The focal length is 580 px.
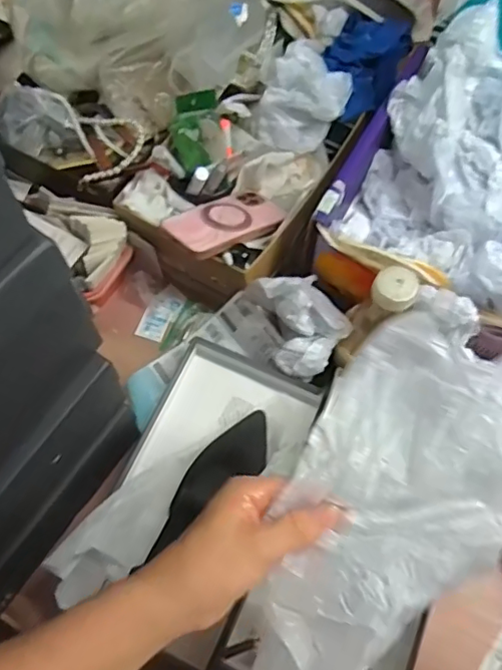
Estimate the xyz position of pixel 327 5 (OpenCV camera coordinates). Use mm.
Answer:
(99, -429, 765)

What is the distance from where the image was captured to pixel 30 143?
0.737 metres

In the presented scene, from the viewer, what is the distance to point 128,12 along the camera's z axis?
690 mm

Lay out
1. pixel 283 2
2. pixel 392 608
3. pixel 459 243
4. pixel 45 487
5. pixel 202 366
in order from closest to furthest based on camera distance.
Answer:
pixel 392 608
pixel 45 487
pixel 459 243
pixel 202 366
pixel 283 2

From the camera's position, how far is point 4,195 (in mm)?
293

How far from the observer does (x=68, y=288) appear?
37.1cm

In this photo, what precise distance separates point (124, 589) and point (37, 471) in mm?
190

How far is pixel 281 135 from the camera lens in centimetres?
71.3

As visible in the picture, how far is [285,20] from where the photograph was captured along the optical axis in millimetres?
787

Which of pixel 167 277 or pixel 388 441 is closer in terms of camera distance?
pixel 388 441

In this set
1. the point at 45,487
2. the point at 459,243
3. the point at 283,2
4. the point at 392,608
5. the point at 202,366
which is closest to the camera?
the point at 392,608

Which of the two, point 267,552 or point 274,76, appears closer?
point 267,552

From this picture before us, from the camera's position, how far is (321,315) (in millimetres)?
609

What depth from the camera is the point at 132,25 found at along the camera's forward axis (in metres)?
0.694

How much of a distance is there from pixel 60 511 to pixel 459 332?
1.410 ft

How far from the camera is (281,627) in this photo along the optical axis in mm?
358

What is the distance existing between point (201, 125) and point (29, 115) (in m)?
0.221

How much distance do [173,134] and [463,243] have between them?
35.6cm

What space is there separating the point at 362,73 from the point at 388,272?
12.40 inches

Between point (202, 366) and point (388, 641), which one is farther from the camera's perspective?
point (202, 366)

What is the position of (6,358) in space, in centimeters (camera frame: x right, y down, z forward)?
(-15.2, 1.5, 35.7)

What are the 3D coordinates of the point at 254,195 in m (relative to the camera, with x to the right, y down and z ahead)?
(0.003, -0.171, 0.711)

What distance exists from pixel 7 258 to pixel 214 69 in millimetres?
423
